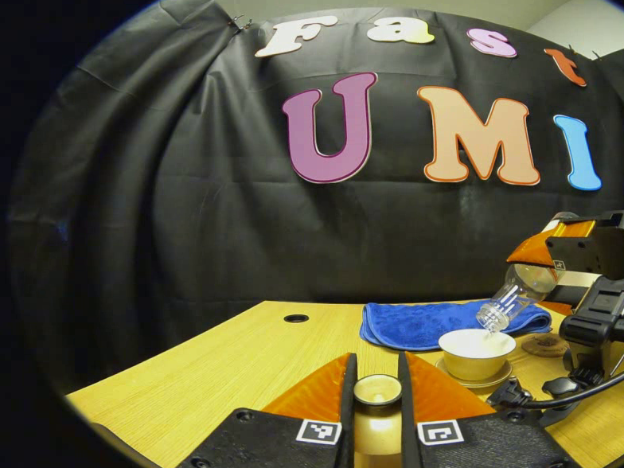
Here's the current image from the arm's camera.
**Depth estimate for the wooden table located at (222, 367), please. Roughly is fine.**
11 in

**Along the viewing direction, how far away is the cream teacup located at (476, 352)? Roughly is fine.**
7 in

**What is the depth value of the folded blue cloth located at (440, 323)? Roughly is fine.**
13 in

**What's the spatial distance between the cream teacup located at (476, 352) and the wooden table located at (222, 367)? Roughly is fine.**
12 in

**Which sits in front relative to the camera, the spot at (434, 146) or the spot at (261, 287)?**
the spot at (434, 146)

